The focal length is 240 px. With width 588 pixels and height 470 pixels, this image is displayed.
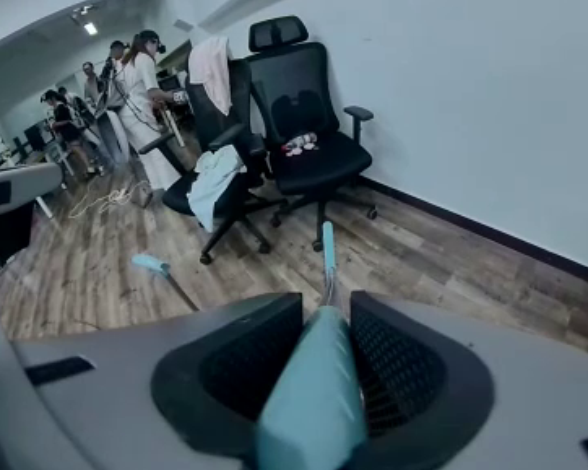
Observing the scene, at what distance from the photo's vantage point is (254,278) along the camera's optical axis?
1.382 metres

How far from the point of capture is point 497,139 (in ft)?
2.446

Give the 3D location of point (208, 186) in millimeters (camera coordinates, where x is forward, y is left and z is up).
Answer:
(1216, 435, 233)

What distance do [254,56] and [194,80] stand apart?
0.390 metres

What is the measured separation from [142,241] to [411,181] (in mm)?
2053

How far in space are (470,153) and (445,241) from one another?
19.36 inches

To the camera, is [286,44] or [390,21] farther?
[286,44]

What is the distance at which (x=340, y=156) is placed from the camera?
3.973 ft

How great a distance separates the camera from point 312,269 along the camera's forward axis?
132.8 centimetres

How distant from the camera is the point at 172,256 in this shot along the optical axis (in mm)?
1697

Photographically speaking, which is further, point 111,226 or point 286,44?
point 111,226

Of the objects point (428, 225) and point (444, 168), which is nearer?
point (444, 168)

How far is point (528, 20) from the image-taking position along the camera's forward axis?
1.214ft

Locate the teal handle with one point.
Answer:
(309, 410)

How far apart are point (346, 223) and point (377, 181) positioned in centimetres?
37.6

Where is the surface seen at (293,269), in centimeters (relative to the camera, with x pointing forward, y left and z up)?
(136.3, 0.6, -18.5)

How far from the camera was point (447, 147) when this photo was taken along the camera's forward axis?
97.4cm

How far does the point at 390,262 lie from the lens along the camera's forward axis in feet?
3.976
